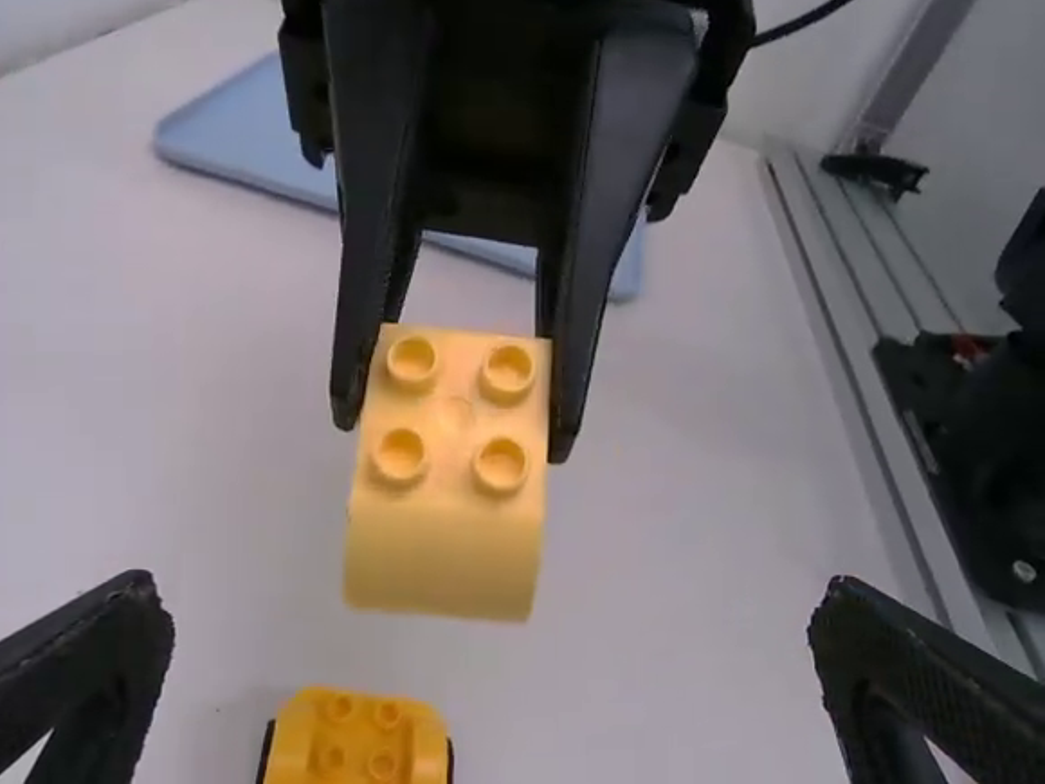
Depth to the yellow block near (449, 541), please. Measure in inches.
4.4 inches
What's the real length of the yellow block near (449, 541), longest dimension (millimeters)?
47 millimeters
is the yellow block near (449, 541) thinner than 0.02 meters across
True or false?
false
